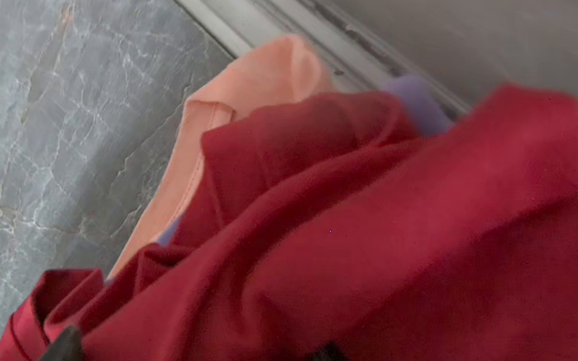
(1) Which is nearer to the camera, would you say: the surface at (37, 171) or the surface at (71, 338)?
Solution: The surface at (71, 338).
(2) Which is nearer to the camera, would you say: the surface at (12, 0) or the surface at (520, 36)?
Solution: The surface at (520, 36).
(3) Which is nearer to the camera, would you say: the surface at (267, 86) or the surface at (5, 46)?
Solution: The surface at (267, 86).
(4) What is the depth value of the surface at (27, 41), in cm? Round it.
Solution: 22 cm.
